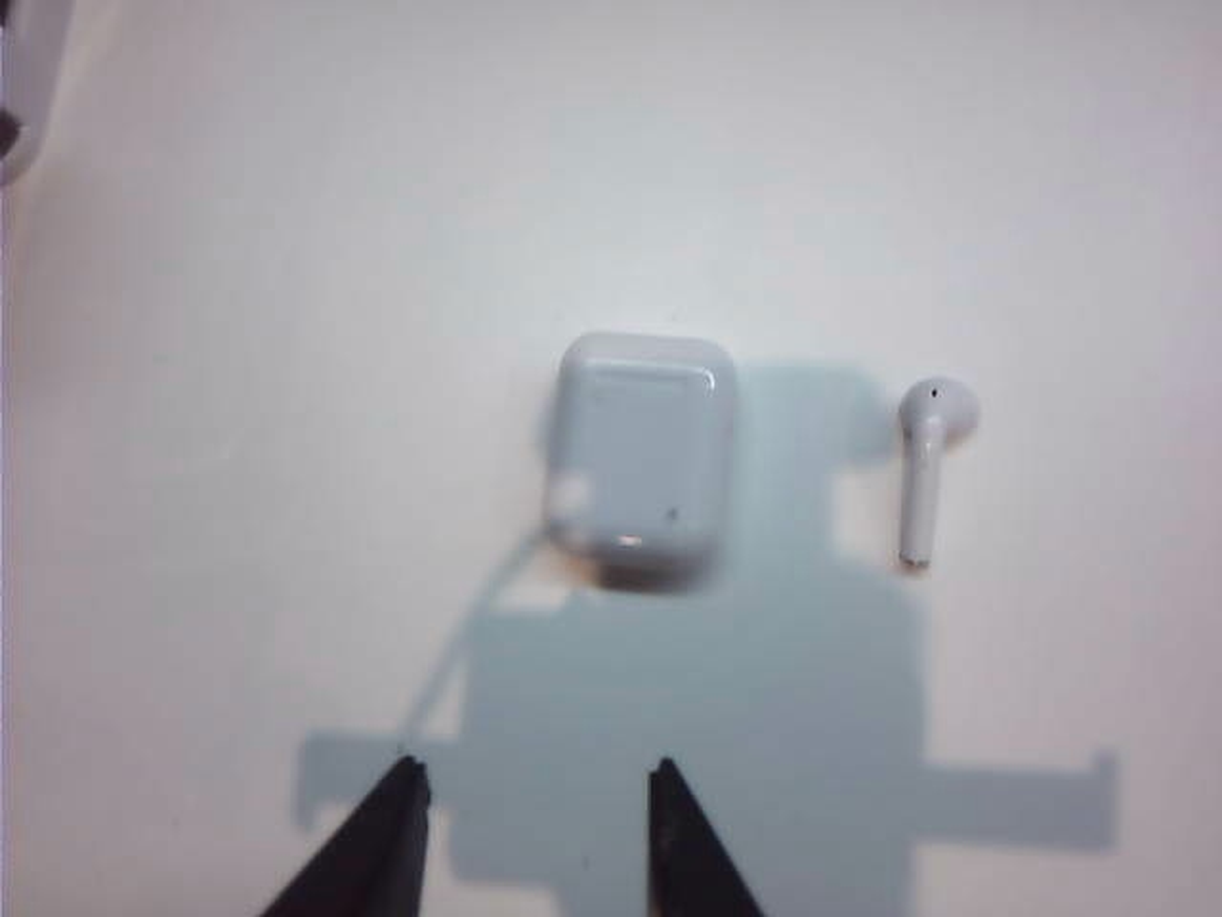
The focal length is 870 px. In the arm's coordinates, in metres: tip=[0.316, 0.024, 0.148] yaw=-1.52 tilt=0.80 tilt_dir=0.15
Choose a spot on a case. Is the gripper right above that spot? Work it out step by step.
Case: at (642, 459)
Where the gripper would land: (640, 730)
Gap right in the picture ~ 0.002 m
Gap up in the picture ~ 0.062 m
Picture right, in the arm's axes = (cos(yaw), sin(yaw)) = (cos(-1.52), sin(-1.52)) = (0.051, -0.999)
Picture up, in the arm's axes = (-sin(yaw), cos(yaw)) = (0.999, 0.051)
Move = gap right * picture right + gap up * picture up = 0.002 * (0.051, -0.999) + 0.062 * (0.999, 0.051) = (0.062, 0.001) m
New position = tip + move = (0.316, 0.024) + (0.062, 0.001) = (0.378, 0.025) m
Length of the move = sqrt(0.062**2 + 0.001**2) = 0.062 m
Lined up (within 0.02 m)? 0.062 >= 0.02, so no
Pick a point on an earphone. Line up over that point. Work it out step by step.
Earphone: at (928, 467)
Where the gripper would land: (640, 730)
Gap right in the picture ~ 0.069 m
Gap up in the picture ~ 0.063 m
Picture right, in the arm's axes = (cos(yaw), sin(yaw)) = (cos(-1.52), sin(-1.52)) = (0.051, -0.999)
Picture up, in the arm's axes = (-sin(yaw), cos(yaw)) = (0.999, 0.051)
Move = gap right * picture right + gap up * picture up = 0.069 * (0.051, -0.999) + 0.063 * (0.999, 0.051) = (0.066, -0.066) m
New position = tip + move = (0.316, 0.024) + (0.066, -0.066) = (0.382, -0.042) m
Length of the move = sqrt(0.066**2 + (-0.066)**2) = 0.093 m
Lined up already (within 0.02 m)? 0.093 >= 0.02, so no
